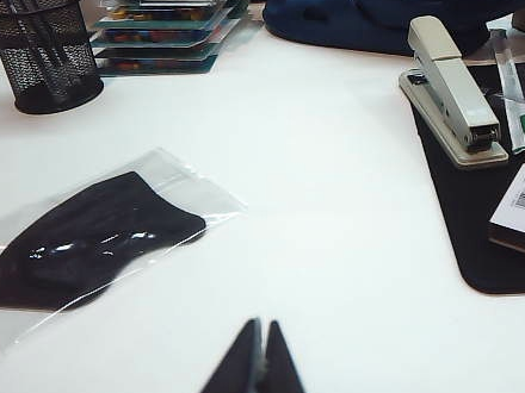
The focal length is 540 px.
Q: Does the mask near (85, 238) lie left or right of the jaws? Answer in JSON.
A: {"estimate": "left"}
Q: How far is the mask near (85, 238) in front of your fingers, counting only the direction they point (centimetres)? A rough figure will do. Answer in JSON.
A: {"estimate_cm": 19}
